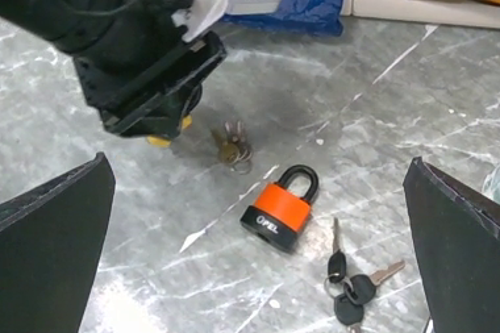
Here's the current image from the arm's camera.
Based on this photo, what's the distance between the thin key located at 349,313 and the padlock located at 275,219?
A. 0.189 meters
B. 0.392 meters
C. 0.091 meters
C.
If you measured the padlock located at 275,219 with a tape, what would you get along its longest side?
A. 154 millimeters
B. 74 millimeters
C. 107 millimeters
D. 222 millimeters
B.
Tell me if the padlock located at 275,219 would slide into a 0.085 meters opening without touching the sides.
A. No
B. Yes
B.
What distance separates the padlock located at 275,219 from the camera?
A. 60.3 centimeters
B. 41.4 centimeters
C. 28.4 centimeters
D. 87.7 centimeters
B.
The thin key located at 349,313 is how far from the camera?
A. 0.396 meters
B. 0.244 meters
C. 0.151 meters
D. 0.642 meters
A.
